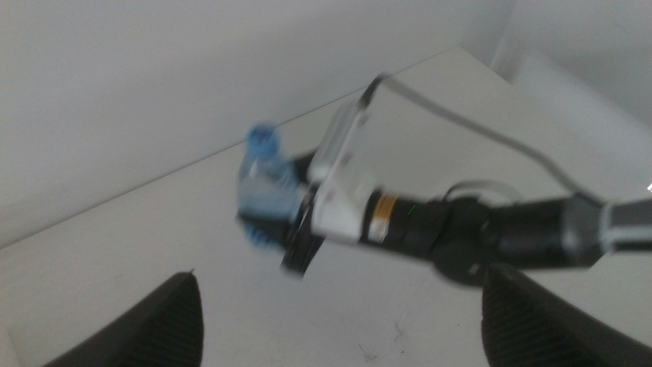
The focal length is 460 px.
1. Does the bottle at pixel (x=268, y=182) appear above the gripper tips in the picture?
Yes
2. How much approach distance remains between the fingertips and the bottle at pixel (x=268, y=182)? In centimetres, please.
Approx. 32.5 centimetres
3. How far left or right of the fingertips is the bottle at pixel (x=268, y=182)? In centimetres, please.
6.0 centimetres to the left
